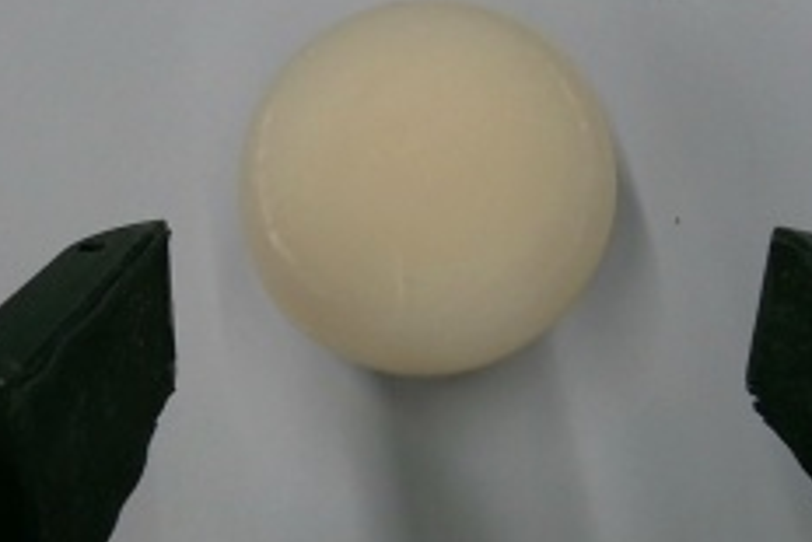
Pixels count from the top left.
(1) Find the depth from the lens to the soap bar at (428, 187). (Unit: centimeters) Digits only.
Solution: 12.0
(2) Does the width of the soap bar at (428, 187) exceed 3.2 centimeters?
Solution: Yep.
